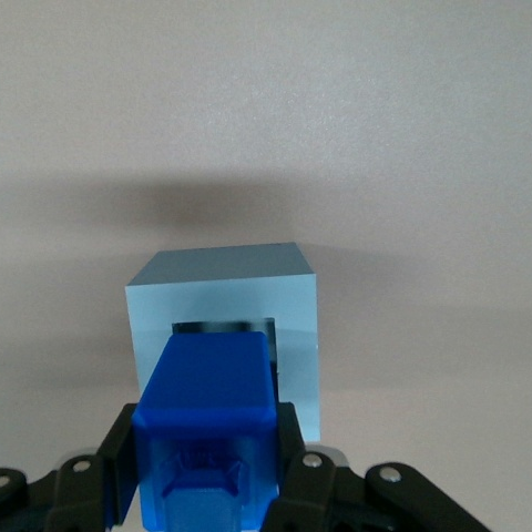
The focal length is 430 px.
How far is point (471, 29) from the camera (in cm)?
24.4
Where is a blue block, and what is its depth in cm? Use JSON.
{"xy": [205, 423], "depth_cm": 12.8}
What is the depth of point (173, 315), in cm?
20.6
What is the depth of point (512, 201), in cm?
26.8
